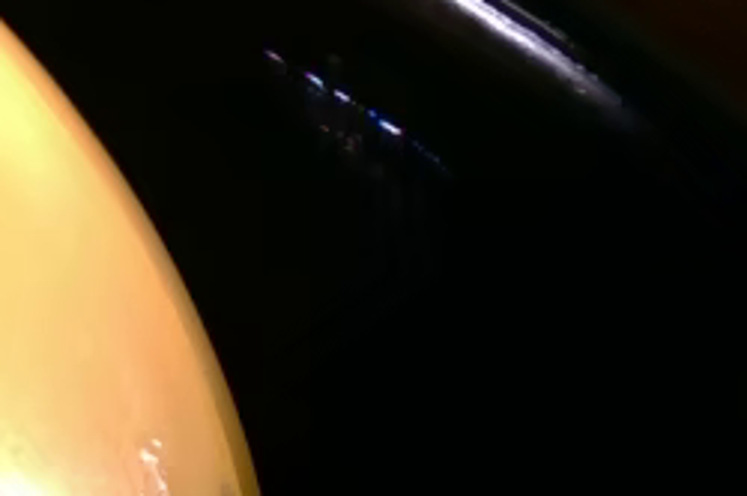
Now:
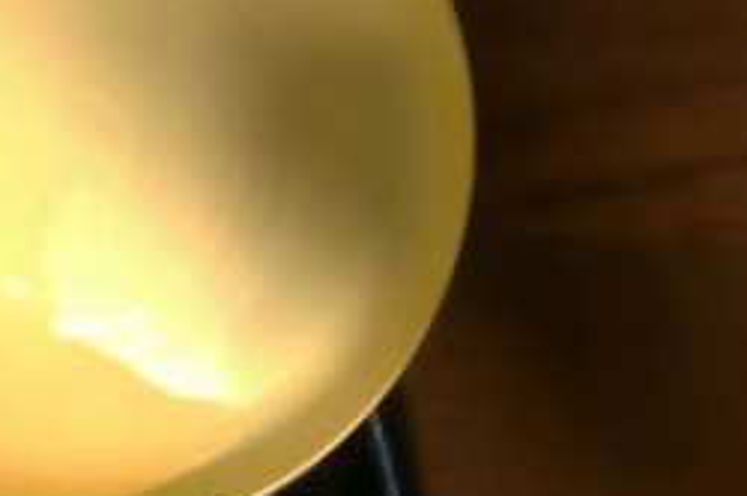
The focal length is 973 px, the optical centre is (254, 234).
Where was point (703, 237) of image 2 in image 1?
out of view
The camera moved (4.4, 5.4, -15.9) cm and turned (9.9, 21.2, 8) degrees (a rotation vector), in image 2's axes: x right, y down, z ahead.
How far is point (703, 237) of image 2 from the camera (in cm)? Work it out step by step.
In image 1: out of view, so can't triangulate
Estimated depth ~ 28.6 cm
